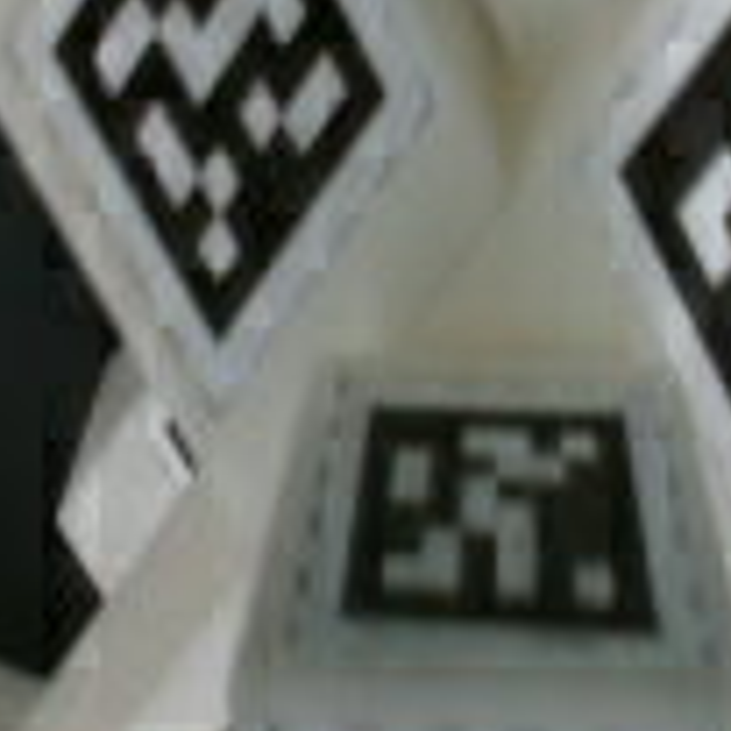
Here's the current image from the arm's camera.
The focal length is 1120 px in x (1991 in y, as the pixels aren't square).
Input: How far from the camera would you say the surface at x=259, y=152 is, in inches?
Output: 3.8 inches or so.
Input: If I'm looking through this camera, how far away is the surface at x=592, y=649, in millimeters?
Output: The depth is 67 millimeters.
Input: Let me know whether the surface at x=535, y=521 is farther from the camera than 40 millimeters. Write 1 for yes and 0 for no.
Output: 1
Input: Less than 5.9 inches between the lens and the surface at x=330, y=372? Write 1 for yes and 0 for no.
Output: 1
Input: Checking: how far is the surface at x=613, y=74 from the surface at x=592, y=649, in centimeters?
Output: That's roughly 3.5 centimeters.
